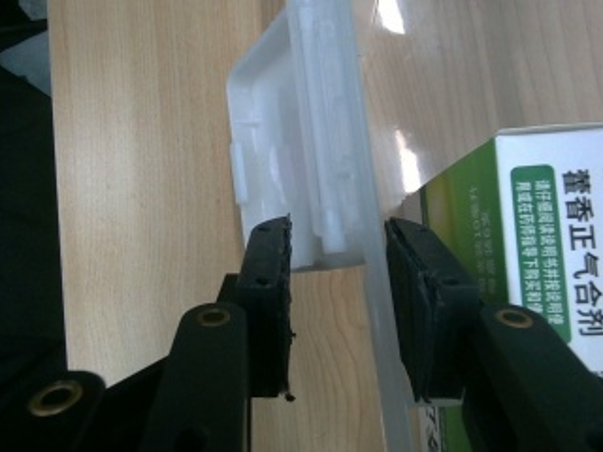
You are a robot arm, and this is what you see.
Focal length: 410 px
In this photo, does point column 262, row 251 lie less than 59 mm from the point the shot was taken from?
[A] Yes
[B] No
B
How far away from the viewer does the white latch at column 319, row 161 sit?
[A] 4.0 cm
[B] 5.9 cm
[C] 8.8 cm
C
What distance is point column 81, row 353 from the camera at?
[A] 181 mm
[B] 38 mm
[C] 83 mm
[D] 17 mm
A
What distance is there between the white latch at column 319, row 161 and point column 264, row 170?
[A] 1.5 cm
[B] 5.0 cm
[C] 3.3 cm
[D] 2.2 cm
B
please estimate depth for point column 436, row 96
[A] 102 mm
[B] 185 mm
B
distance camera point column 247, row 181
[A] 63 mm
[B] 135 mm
B
